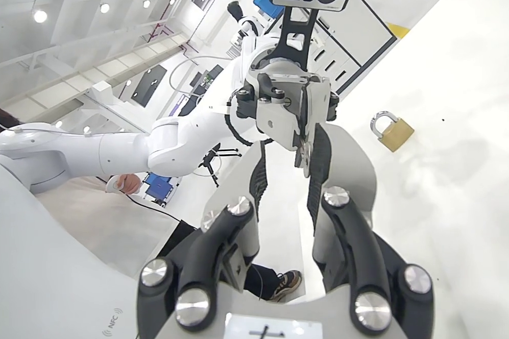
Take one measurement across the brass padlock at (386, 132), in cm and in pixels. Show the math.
Real span ≈ 4.0 cm
Edge pixels: (379, 140), (399, 118)
Apparent span = √((399 - 379)² + (140 - 118)²) = 30 px
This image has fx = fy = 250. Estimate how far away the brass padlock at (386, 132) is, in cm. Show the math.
Distance from the camera = focal length · real span / apparent span = 250 · 4.0 / 30 = 33.3 cm
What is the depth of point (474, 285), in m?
0.191
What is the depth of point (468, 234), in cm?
21.8
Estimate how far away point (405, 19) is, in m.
2.226
